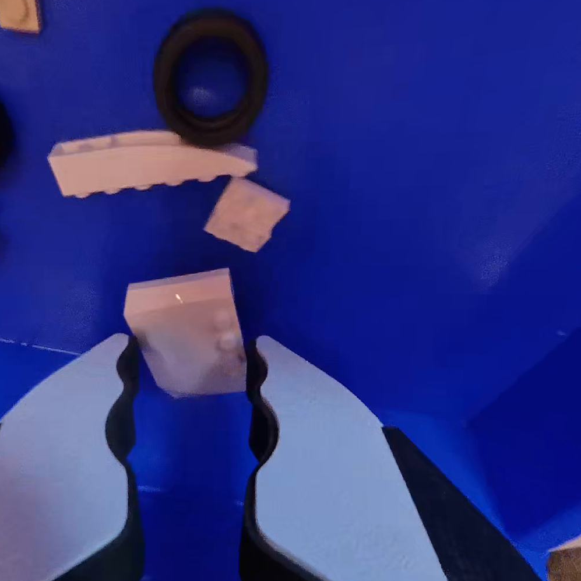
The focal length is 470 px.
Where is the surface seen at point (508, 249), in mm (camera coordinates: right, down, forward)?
(59, -9, 155)

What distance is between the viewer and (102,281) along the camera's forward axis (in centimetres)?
14.7

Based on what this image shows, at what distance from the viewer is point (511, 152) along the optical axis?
0.136 metres

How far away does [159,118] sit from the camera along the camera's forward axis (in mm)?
120

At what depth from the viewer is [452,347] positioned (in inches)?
7.02

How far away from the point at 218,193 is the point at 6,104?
0.057 metres

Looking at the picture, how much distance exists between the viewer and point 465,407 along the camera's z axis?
201 mm

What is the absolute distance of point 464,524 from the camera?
75 mm

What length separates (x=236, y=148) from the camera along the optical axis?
0.125 m

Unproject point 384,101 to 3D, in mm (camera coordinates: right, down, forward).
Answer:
(19, -41, 124)

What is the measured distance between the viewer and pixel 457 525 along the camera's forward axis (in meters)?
0.075

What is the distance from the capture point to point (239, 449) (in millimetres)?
154

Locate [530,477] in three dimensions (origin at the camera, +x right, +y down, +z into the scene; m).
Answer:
(0.081, 0.068, 0.175)
